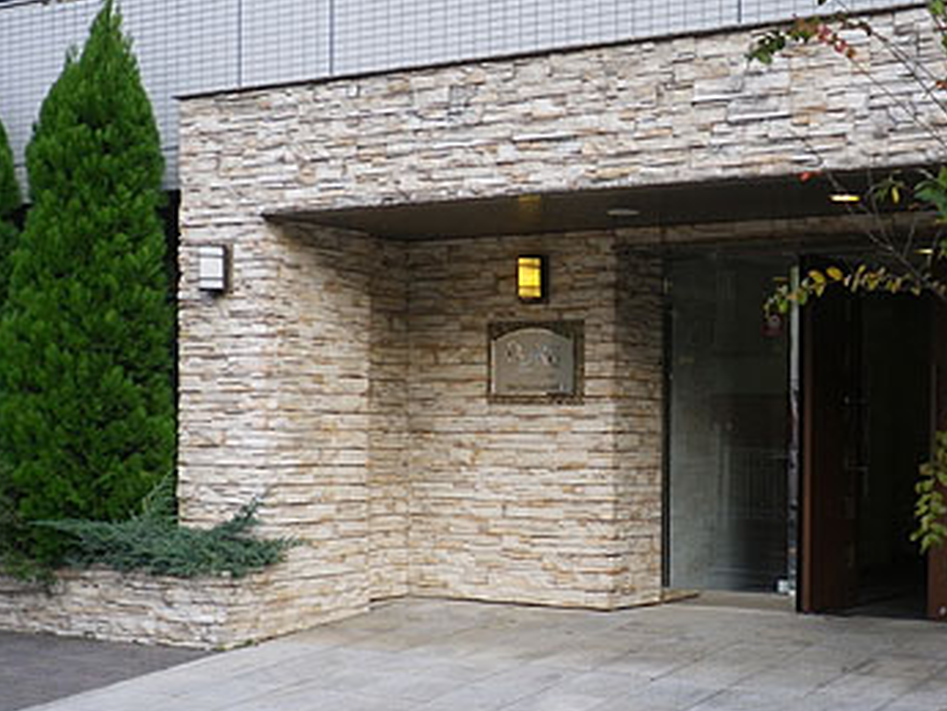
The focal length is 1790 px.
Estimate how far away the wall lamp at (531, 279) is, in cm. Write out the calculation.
Edge pixels: (531, 255), (531, 303)
True size ≈ 27.7 cm
Size in the image = 303 - 255 = 48 px
Depth = focal length · true size / size in the image = 1790 · 27.7 / 48 = 1033.0 cm
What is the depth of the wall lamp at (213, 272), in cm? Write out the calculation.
Edge pixels: (213, 244), (213, 294)
True size ≈ 27.2 cm
Size in the image = 294 - 244 = 50 px
Depth = focal length · true size / size in the image = 1790 · 27.2 / 50 = 973.8 cm
